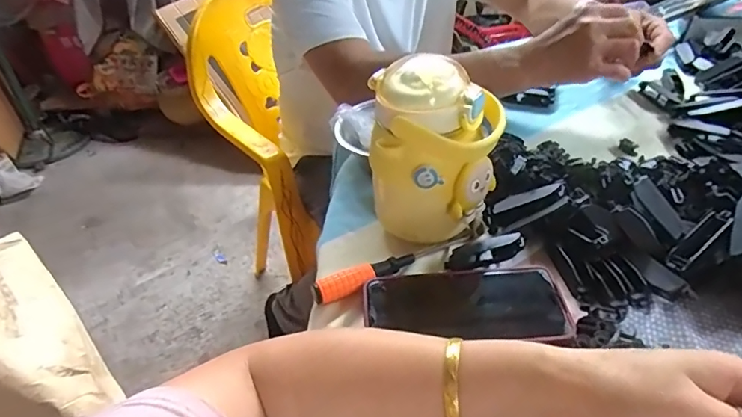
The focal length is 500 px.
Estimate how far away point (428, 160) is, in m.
0.396
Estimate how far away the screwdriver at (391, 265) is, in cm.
44.8
